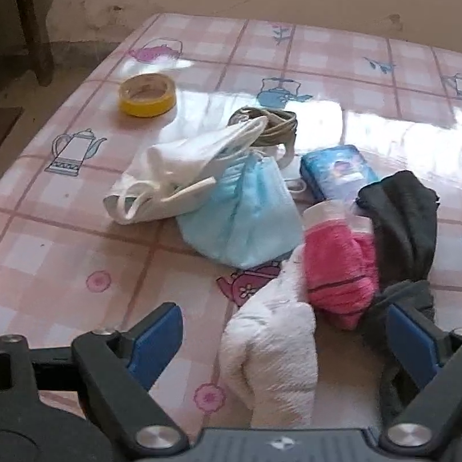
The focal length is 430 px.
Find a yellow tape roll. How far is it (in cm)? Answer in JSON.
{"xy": [149, 95], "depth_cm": 42.5}
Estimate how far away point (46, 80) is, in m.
1.177
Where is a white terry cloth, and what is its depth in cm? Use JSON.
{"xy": [269, 365], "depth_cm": 22.2}
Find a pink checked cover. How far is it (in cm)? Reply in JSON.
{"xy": [41, 265], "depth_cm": 28.6}
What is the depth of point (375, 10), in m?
1.084
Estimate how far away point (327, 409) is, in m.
0.243
